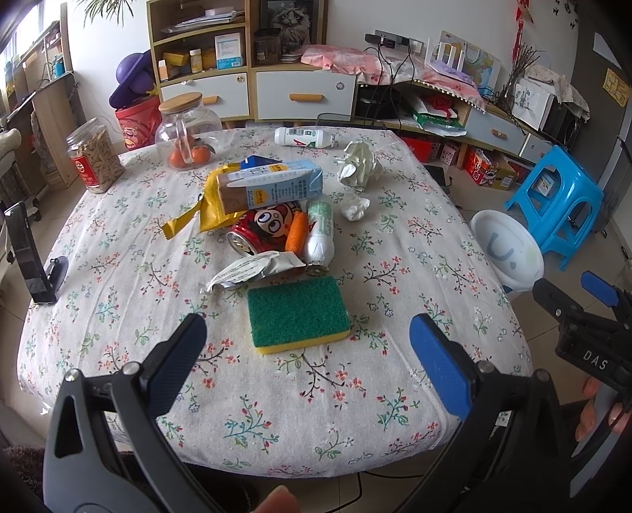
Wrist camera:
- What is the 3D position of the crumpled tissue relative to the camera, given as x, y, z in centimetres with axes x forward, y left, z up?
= (32.1, -6.6, 5.5)
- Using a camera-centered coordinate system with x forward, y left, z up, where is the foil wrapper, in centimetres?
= (20.7, 4.6, -2.0)
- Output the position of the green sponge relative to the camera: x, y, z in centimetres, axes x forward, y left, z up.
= (21.1, 0.9, -5.7)
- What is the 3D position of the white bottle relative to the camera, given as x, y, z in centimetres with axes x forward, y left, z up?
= (26.6, -1.6, 1.6)
